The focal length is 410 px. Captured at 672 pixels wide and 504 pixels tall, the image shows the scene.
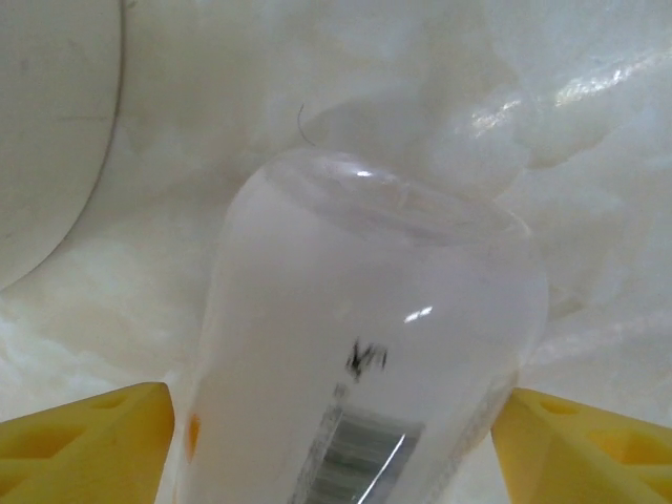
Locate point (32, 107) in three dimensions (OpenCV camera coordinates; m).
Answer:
(-0.062, -0.031, 0.085)

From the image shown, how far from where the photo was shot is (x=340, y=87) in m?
0.11

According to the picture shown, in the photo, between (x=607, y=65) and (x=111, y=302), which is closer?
(x=607, y=65)

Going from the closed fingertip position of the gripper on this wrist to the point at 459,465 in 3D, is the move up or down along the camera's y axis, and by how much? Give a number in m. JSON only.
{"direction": "down", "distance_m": 0.040}

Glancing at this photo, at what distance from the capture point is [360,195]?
0.11 meters

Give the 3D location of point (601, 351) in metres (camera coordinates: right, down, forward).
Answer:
(0.082, 0.029, 0.124)

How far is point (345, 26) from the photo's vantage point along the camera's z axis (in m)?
0.10

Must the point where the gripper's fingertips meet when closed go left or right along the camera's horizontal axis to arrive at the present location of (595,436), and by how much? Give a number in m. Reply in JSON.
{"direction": "right", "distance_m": 0.045}

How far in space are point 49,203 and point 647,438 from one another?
14.4cm

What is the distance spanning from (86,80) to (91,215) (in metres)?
0.05

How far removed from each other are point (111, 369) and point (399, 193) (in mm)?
127

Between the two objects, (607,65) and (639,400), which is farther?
(639,400)

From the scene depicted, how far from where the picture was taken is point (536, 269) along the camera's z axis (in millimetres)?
118

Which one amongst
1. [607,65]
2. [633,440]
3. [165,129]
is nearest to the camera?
[633,440]

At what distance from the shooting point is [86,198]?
0.419 feet

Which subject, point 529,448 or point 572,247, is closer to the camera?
point 529,448

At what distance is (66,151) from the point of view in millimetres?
103

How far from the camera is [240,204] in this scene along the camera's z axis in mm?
125

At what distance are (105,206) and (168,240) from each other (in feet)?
0.08

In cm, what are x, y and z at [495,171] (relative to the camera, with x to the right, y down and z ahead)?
(4.5, -2.3, 11.1)

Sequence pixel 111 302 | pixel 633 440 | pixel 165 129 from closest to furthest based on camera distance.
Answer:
pixel 633 440 < pixel 165 129 < pixel 111 302

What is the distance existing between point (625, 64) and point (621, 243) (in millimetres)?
45

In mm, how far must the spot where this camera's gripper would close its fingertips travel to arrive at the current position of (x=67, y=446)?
51

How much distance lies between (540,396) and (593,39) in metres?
0.08

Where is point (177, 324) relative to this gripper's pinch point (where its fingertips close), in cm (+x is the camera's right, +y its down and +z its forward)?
(-5.4, -1.0, 5.1)

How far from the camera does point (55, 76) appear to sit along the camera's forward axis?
88mm

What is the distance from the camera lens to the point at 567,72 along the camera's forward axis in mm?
100
